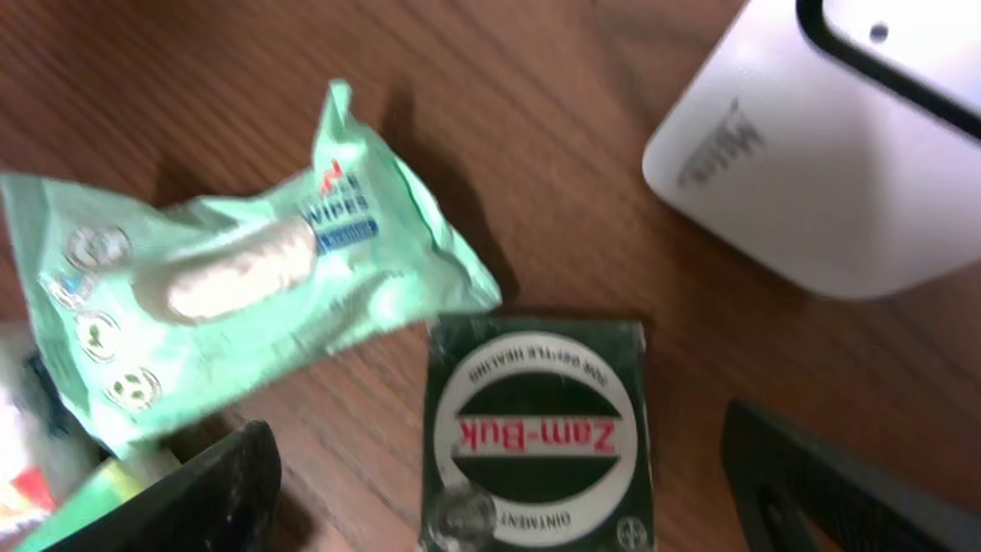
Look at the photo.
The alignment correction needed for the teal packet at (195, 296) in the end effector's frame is 73 mm to the left and 14 mm up.
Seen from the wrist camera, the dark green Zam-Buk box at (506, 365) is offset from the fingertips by 6 mm to the right.
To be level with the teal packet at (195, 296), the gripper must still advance 38 mm.
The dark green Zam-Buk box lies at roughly 138 mm from the camera.
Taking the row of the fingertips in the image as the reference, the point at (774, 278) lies above it.
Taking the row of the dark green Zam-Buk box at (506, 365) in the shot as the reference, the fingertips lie below it.
